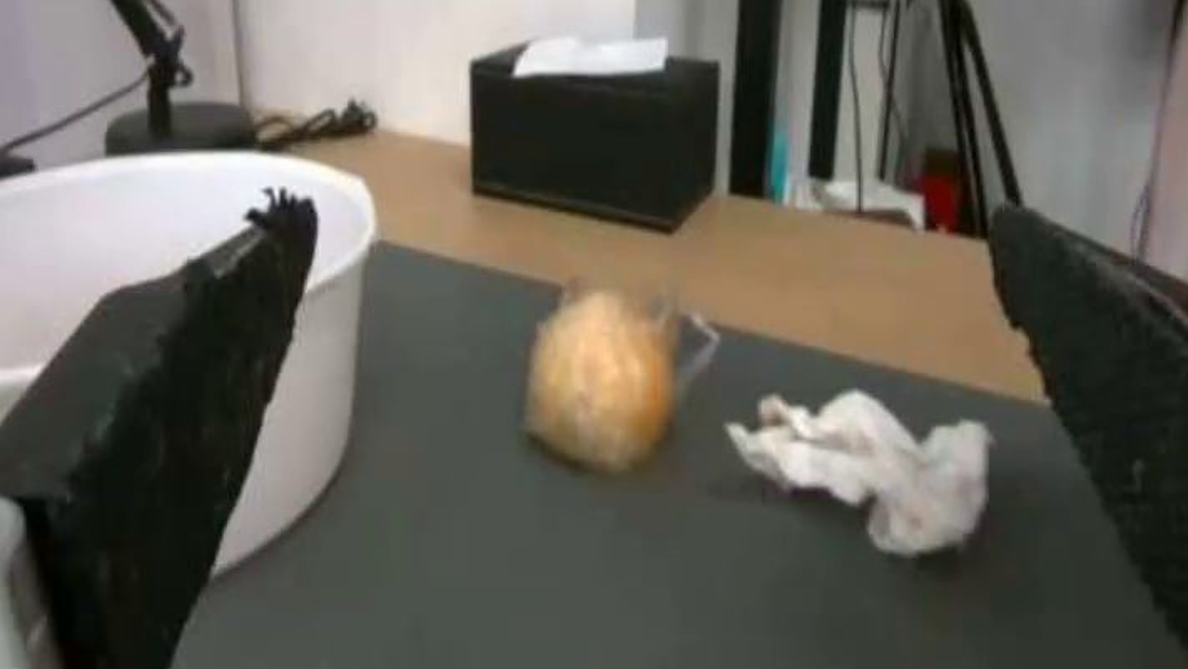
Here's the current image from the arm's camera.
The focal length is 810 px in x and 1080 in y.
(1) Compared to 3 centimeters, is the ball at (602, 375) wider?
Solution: yes
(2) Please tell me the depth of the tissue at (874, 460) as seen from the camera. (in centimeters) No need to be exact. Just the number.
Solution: 38
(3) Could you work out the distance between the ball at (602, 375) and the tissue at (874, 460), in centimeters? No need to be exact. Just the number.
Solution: 13
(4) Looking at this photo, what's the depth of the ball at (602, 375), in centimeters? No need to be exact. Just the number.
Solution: 40
